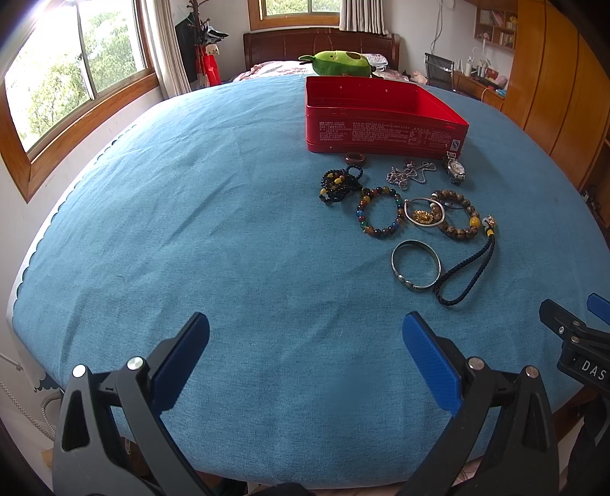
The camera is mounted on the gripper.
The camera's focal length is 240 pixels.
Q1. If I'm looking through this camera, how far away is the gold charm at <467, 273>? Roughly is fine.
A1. Approximately 8 inches.

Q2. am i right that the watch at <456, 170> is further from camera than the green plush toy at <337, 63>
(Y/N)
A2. N.

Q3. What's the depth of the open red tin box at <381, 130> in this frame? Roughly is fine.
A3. Approximately 11 inches.

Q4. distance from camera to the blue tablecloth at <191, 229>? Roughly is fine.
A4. Approximately 9 inches.

